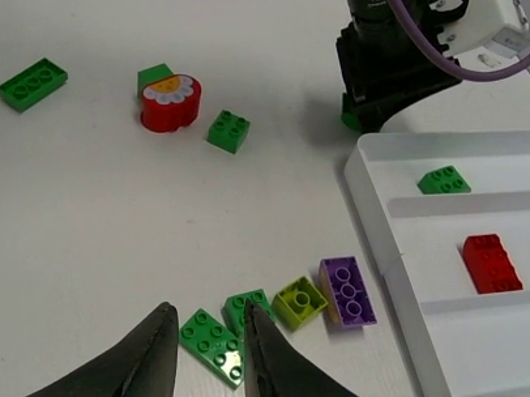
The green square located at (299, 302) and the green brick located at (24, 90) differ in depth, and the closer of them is the green square.
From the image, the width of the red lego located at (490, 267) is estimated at 3.7 centimetres.
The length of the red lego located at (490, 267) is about 5.7 centimetres.
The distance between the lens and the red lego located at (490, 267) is 46.8 centimetres.
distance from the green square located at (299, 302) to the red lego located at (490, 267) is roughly 18.6 centimetres
